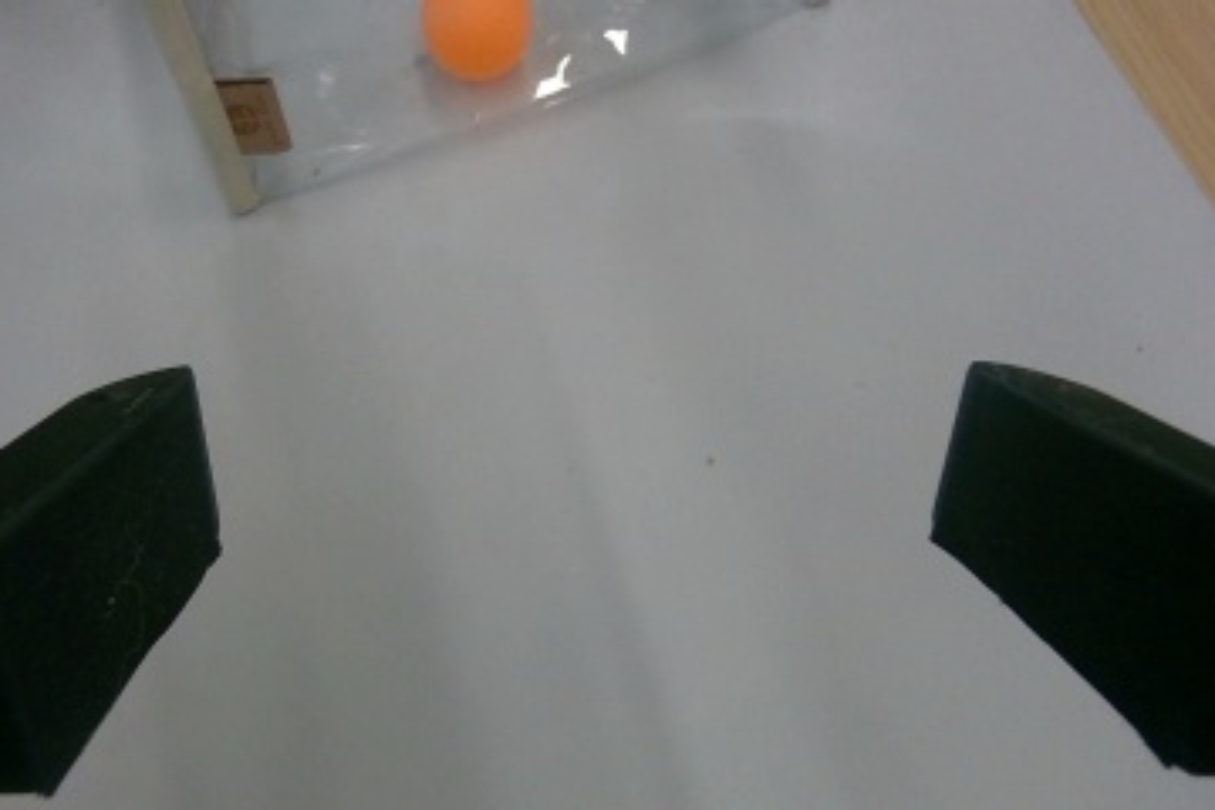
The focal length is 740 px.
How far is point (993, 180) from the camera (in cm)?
27.0
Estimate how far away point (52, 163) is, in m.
0.29
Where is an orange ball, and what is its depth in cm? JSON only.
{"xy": [480, 42], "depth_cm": 27.1}
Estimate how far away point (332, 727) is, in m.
0.23
